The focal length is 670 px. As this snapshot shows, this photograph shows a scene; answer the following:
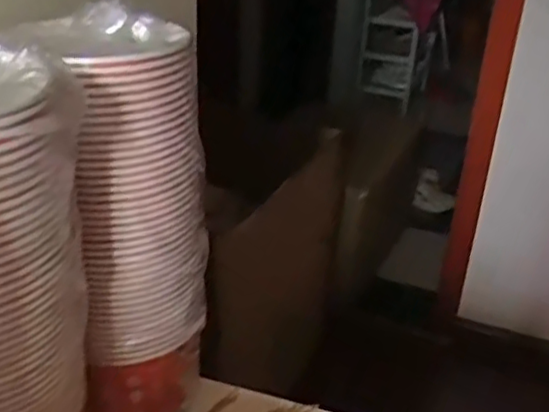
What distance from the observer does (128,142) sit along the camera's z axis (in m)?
0.555

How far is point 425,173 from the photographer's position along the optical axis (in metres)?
2.913

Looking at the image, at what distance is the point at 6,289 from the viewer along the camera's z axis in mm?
476

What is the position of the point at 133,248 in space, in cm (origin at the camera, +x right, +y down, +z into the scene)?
(-12.5, 3.8, 60.2)

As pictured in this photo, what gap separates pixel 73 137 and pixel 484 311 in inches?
72.12

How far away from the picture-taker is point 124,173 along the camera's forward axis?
22.36 inches

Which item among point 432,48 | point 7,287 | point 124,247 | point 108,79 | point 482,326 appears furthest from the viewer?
point 432,48

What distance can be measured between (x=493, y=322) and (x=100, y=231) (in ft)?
5.806

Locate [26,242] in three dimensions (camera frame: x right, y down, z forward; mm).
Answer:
(-170, 25, 468)

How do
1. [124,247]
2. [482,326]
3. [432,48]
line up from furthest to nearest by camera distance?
[432,48]
[482,326]
[124,247]

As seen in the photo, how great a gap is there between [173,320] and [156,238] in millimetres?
91

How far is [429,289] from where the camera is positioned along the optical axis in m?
2.266

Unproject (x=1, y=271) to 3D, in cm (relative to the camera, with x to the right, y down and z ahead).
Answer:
(-18.6, 4.5, 46.6)

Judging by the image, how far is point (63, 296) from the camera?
0.516 m

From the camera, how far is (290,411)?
0.783 m

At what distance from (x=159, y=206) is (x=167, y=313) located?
0.370ft

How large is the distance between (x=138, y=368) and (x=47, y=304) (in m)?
0.194

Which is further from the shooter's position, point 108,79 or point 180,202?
point 180,202

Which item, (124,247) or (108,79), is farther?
(124,247)

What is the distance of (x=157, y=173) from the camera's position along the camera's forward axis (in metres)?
0.578

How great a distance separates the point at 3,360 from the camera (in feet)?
1.645

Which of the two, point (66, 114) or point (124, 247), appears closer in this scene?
point (66, 114)

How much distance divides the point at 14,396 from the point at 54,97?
0.232 m
